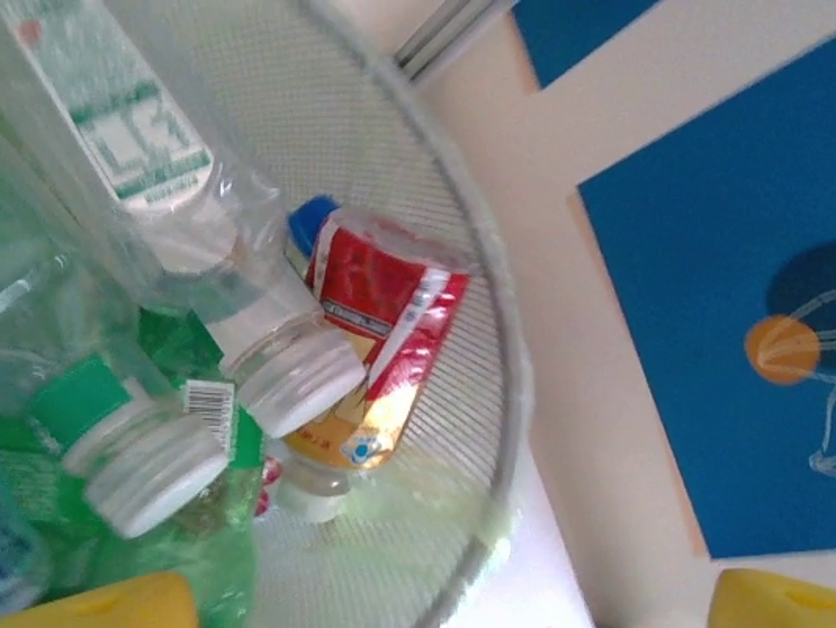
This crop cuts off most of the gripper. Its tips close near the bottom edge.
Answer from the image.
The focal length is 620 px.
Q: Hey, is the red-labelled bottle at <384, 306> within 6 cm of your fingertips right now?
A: no
